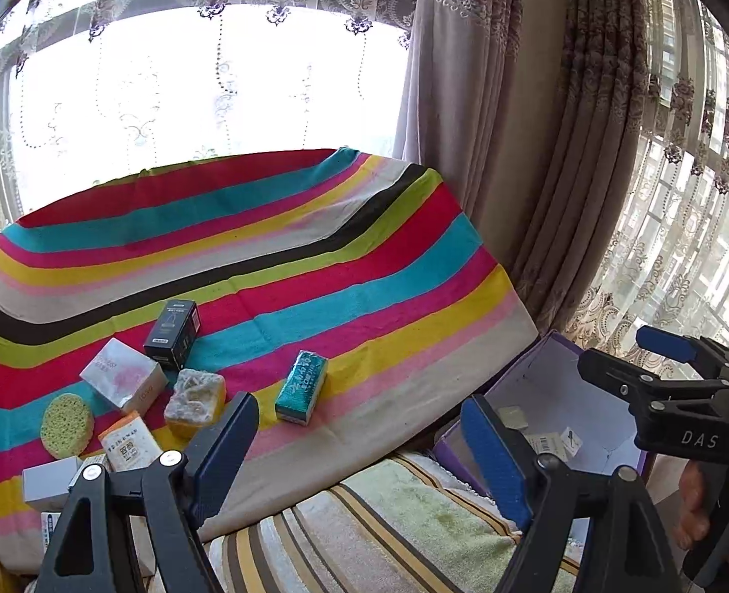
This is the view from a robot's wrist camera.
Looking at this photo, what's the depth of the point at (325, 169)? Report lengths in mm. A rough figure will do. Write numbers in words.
six hundred seventy-nine millimetres
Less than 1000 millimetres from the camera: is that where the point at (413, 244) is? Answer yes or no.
yes
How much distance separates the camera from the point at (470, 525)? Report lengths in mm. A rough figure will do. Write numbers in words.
one hundred forty-five millimetres
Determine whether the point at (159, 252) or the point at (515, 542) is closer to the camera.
the point at (515, 542)
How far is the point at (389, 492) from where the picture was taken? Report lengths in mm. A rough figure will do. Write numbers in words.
one hundred eighty-eight millimetres
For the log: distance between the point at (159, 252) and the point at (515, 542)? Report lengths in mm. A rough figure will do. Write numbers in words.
six hundred forty-four millimetres
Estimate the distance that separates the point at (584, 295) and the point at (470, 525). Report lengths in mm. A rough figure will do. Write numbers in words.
one thousand twenty-three millimetres
